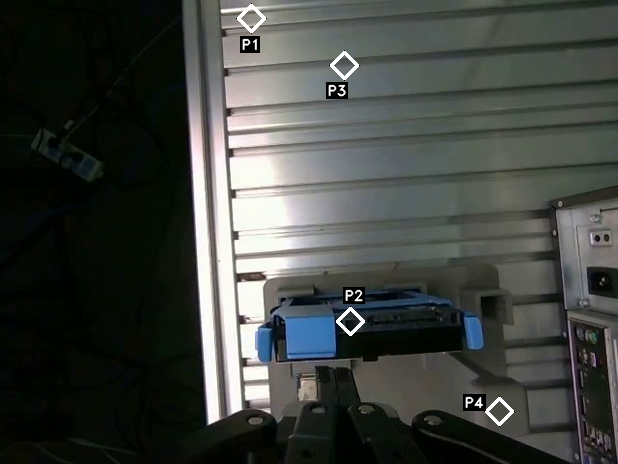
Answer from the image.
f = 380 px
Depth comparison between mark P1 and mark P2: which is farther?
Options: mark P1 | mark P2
mark P1

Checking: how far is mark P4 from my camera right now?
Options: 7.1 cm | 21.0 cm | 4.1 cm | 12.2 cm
21.0 cm

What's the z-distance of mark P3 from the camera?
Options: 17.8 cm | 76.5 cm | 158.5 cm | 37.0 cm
37.0 cm

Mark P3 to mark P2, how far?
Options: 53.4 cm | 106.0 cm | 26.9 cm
26.9 cm

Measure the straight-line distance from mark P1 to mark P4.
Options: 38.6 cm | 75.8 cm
38.6 cm

